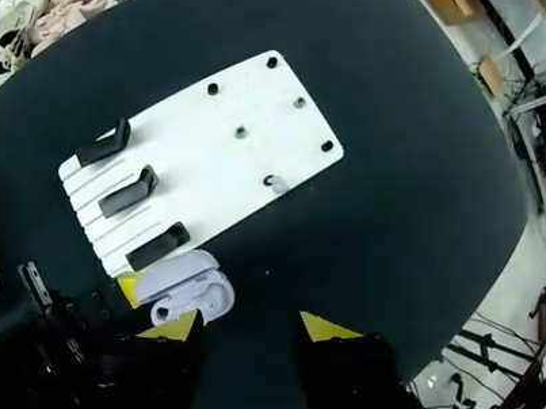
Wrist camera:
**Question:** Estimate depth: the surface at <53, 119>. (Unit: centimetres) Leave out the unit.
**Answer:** 26.3

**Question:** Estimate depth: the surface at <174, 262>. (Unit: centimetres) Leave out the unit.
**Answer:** 13.5

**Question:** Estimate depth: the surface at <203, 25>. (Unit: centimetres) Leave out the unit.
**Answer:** 31.2

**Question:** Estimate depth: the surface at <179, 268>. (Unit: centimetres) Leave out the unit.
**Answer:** 13.4

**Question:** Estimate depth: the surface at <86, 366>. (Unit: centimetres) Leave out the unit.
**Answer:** 13.7

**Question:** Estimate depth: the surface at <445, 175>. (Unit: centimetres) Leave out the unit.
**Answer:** 37.7

